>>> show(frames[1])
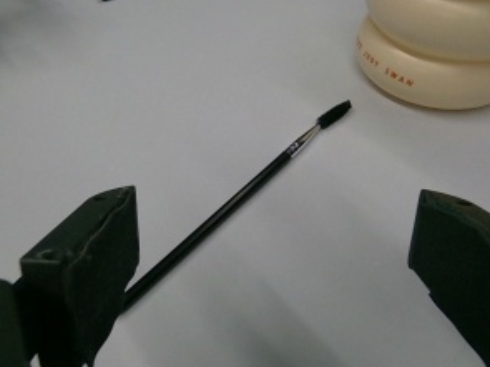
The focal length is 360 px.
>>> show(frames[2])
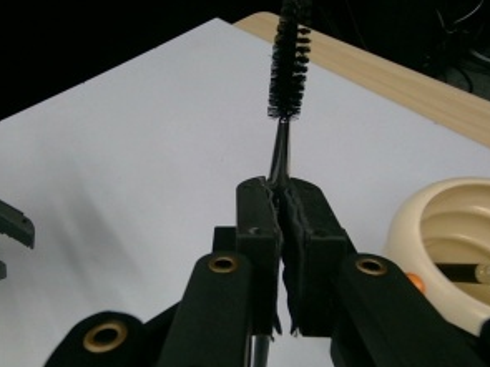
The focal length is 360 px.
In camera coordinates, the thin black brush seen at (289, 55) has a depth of 94 mm.
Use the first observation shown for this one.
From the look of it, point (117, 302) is 80 mm from the camera.
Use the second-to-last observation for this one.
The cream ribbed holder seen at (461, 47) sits 175 mm from the camera.
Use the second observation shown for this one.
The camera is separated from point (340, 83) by 449 mm.
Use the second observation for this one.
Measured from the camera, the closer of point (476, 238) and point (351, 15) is point (476, 238).
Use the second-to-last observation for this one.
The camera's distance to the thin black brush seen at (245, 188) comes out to 184 mm.
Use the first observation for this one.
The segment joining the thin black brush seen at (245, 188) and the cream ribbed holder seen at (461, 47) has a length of 126 mm.
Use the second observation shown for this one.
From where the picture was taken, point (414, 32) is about 1316 mm away.
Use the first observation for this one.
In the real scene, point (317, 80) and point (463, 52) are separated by 86 mm, point to point.
